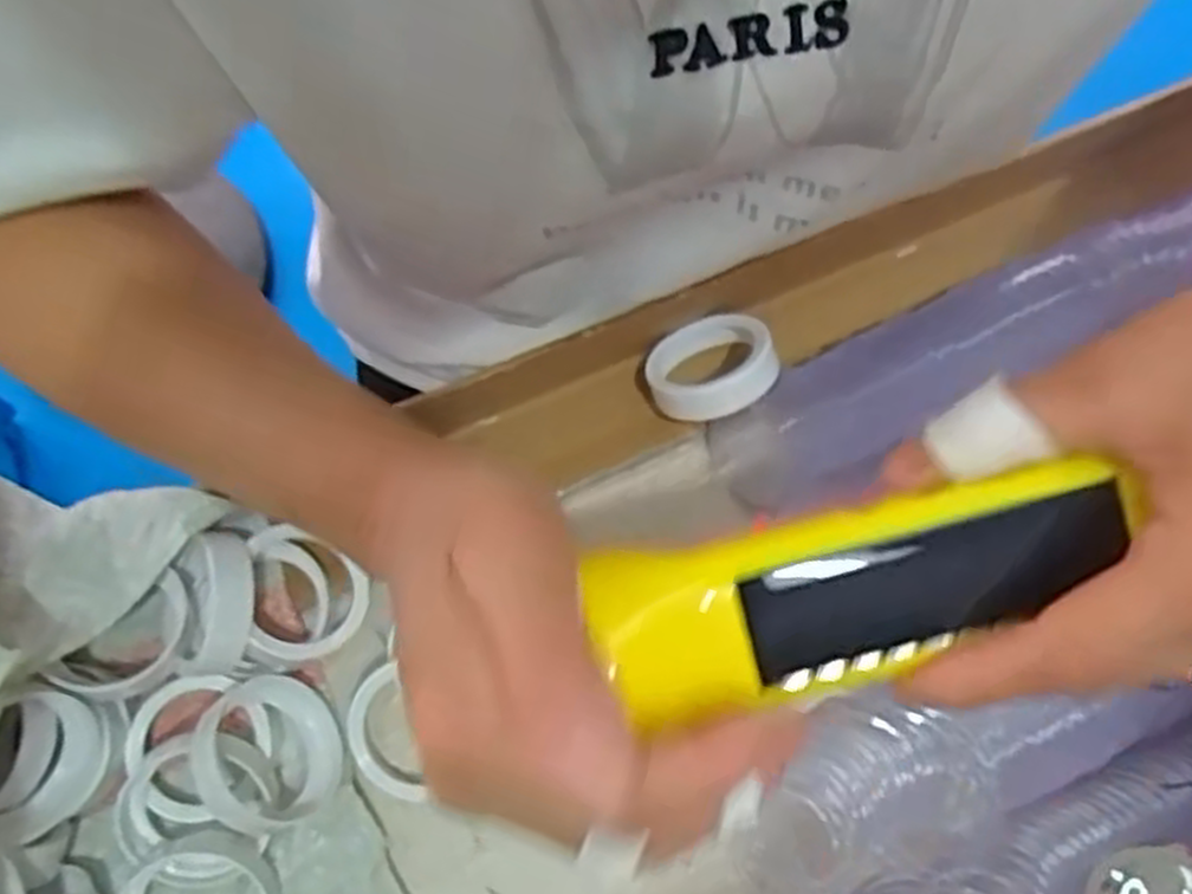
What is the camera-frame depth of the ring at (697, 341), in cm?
39.7
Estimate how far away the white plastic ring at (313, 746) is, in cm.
34.5
